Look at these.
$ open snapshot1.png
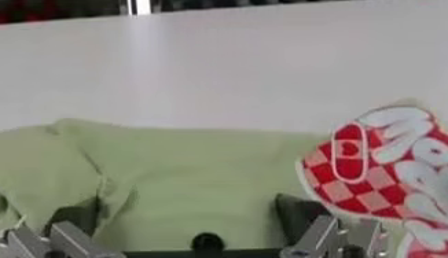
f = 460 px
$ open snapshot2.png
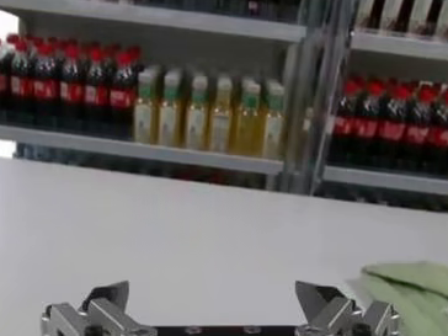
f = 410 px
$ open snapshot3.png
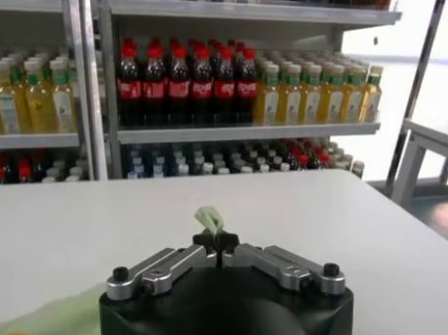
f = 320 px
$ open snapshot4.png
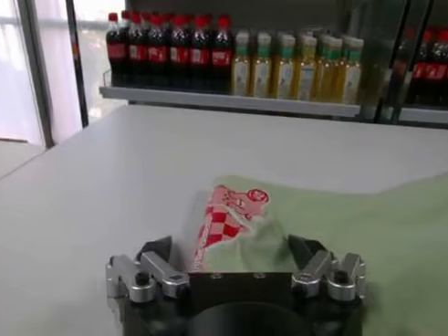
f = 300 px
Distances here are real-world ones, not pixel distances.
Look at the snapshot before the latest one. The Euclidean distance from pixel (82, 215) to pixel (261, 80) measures 0.777m.
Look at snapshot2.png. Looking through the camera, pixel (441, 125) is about 1.171m away.
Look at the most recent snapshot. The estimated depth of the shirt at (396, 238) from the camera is 0.257m.
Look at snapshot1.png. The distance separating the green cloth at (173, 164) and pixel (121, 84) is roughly 0.118m.
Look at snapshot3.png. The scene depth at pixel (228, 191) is 0.493m.
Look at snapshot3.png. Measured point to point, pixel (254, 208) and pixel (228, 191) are 0.056m apart.
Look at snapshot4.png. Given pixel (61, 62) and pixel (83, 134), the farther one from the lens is pixel (61, 62).
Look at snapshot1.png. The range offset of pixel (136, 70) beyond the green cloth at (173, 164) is 0.110m.
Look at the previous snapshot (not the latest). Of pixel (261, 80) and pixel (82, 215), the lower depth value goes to pixel (82, 215).
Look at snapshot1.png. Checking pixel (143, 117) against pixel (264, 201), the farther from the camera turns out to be pixel (143, 117).
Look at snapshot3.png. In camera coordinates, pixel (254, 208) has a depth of 0.456m.
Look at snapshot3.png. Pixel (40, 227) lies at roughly 0.379m from the camera.
